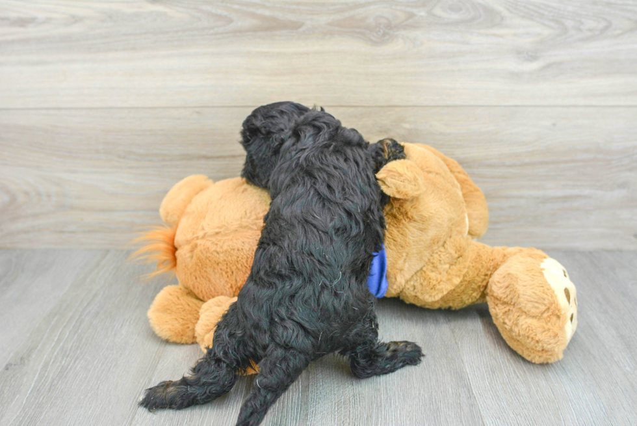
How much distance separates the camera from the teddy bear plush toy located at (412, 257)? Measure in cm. around 79 cm
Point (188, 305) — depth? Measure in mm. around 822 mm
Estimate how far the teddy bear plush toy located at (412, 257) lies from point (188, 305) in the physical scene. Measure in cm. around 29 cm
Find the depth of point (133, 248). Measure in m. around 1.05 m
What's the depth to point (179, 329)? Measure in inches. around 32 in
